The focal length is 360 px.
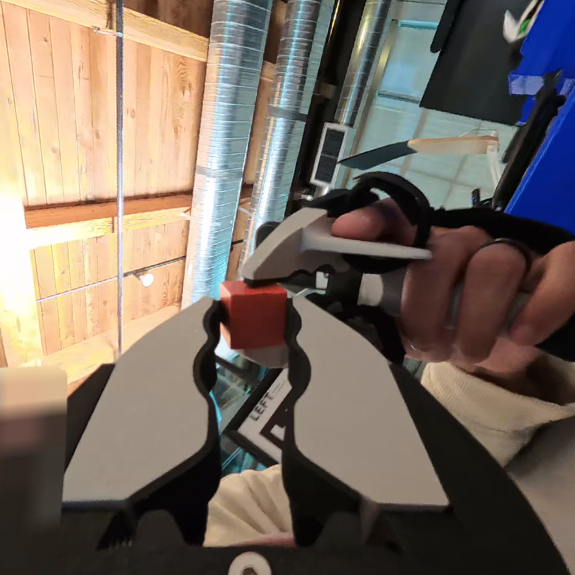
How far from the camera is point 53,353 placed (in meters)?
3.015

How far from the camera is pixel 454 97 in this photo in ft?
11.881

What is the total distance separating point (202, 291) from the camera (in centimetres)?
357.7

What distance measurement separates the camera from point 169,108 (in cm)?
316.9

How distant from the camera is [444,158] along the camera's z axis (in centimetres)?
496.9

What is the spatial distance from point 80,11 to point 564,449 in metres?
2.768

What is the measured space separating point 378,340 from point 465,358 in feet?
0.162

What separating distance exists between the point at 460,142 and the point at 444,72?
118.21 inches

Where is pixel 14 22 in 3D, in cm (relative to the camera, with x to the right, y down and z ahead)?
(-152.3, -144.3, 204.9)

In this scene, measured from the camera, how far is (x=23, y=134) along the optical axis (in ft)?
7.398

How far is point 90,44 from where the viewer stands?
2.448 metres

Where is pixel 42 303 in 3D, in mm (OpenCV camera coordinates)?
(-2002, 149, 2757)

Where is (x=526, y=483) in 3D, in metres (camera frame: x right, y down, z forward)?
(0.183, 0.155, 0.281)

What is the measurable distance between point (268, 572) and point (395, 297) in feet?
0.504

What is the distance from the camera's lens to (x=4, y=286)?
2.016m

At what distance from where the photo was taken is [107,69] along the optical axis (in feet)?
8.542
